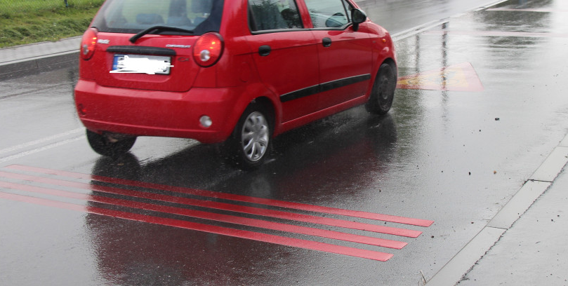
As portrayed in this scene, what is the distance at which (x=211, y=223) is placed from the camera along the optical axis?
5147 mm

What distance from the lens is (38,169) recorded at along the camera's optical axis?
257 inches

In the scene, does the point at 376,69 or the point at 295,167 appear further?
the point at 376,69

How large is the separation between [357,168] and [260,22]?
1.47m

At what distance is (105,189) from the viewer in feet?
19.4

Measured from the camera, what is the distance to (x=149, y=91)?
5.95 m

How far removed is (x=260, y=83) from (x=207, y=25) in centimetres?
64

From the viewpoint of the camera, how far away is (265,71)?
616 cm

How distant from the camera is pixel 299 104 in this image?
21.8 feet

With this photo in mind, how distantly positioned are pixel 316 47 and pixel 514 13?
13973mm

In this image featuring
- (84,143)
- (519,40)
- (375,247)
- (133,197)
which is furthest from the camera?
(519,40)

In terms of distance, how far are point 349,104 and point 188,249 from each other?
10.5ft

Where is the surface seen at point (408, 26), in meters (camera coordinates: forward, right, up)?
(16.70, 2.80, 2.60)

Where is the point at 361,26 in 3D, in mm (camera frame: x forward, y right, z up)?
(7639, 796, 1186)

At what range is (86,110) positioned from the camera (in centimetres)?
629

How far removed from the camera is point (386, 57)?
26.8 ft

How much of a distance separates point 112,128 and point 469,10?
53.6 feet

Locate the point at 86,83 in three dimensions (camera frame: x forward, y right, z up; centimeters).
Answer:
(632, -163, 50)

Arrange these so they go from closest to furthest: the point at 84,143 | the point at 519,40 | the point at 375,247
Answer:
the point at 375,247 → the point at 84,143 → the point at 519,40

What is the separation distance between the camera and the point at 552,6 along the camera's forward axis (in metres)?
21.0

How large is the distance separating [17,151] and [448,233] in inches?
164

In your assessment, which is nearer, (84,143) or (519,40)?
(84,143)

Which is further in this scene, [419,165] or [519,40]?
[519,40]
